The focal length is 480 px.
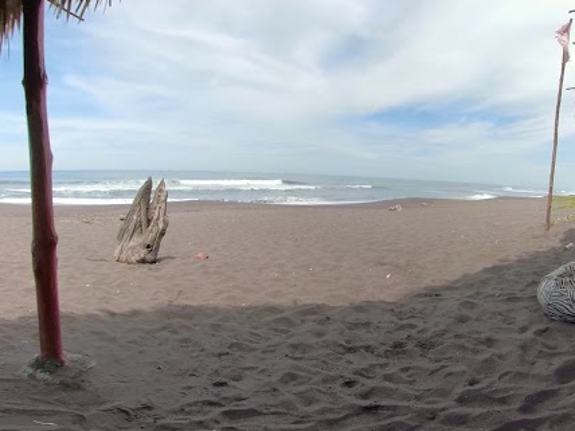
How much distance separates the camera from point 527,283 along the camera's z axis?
15.9ft

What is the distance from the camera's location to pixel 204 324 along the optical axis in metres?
4.11

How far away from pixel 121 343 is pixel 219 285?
5.99 ft

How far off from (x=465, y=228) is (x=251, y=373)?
7.85 meters

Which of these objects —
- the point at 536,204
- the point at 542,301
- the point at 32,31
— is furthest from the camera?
the point at 536,204

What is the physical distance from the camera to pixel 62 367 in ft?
9.32

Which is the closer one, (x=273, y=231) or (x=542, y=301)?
(x=542, y=301)

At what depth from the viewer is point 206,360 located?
11.0 ft

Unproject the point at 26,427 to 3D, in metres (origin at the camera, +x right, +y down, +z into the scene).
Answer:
(-1.19, 0.97, 2.16)

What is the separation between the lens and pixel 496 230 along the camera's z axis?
31.3 feet

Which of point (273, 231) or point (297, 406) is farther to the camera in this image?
point (273, 231)

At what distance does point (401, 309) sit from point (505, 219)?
809cm

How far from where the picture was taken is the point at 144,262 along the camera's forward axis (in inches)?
246

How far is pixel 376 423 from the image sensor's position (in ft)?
8.06

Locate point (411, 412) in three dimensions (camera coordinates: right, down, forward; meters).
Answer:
(0.63, 1.01, 2.57)

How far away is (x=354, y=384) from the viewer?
294 cm

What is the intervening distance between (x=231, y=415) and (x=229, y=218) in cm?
951

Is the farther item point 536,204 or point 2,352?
point 536,204

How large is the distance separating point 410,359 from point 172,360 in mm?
1623

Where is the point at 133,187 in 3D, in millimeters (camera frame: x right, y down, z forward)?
(-8435, -1548, 25603)

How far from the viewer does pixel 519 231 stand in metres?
9.13

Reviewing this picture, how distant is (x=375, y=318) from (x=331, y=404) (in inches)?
68.2

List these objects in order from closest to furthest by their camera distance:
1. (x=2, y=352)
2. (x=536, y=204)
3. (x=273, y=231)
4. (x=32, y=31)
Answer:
(x=32, y=31)
(x=2, y=352)
(x=273, y=231)
(x=536, y=204)
